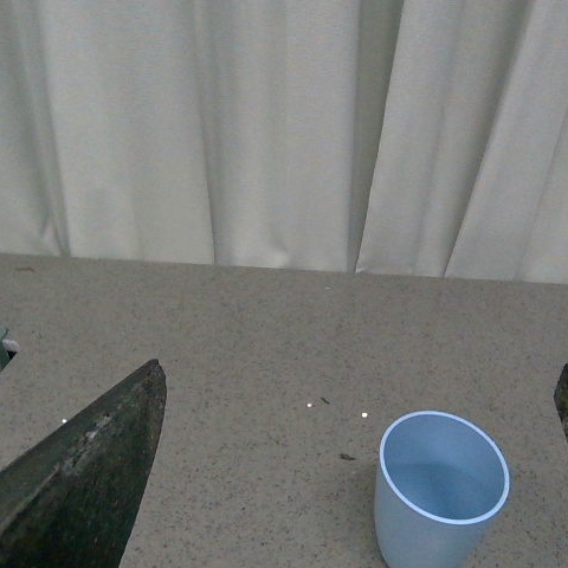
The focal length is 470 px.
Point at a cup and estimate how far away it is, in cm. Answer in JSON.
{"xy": [441, 485], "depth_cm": 34.1}
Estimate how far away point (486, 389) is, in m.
0.483
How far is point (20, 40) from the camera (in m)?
0.517
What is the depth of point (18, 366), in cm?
47.9
